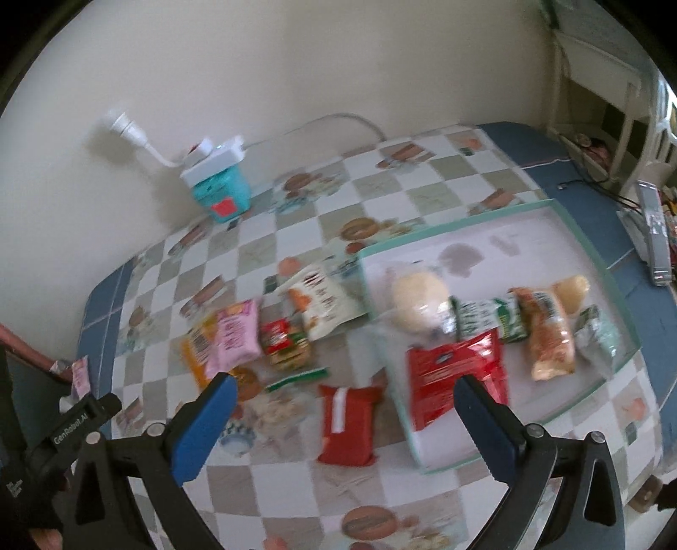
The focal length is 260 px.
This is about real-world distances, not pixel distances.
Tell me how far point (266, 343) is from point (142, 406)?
0.256 meters

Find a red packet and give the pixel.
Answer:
(347, 427)

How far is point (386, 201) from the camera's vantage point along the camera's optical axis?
1.144ft

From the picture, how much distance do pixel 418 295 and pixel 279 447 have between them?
0.201 meters

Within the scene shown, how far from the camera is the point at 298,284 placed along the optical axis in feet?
0.909

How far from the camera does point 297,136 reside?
390mm

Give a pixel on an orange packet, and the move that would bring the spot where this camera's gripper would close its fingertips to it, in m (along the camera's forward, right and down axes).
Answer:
(197, 351), offset (0.126, -0.164, 0.023)

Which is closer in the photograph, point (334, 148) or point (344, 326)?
point (344, 326)

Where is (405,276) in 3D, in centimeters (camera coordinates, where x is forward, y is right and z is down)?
(23.9, 5.9, -2.1)

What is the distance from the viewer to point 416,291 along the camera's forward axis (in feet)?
0.730

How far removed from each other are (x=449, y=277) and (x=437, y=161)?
0.232 meters

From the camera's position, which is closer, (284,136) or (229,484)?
(229,484)

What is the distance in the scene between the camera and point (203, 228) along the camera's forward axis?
439 mm

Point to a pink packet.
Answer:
[237,334]

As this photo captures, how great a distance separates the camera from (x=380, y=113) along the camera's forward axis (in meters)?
0.383

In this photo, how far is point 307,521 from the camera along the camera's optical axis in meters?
0.183

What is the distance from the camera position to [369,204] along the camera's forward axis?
1.162 ft

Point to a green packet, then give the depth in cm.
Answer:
(487, 322), 21.1 cm

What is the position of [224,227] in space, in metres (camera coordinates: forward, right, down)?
(0.420, -0.212, -0.127)

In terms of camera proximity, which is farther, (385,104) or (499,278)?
(385,104)

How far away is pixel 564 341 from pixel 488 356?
0.269ft

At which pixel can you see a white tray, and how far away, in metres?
[550, 237], 0.256 metres

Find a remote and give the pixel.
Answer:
(656, 241)
